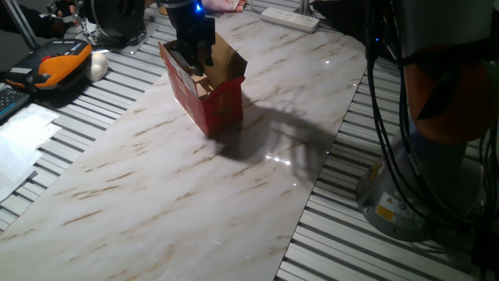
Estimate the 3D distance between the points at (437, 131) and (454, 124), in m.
0.025
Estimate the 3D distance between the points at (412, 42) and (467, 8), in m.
0.074
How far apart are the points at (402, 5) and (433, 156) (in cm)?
22.7
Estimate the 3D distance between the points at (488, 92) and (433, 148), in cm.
10.5
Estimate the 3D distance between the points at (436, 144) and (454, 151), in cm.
2.5
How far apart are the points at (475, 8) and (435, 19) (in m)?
0.045
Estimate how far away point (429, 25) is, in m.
0.467
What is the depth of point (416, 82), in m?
0.502
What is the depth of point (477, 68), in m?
0.456
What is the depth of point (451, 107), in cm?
48.0
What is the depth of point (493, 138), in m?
0.494
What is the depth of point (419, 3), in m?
0.464
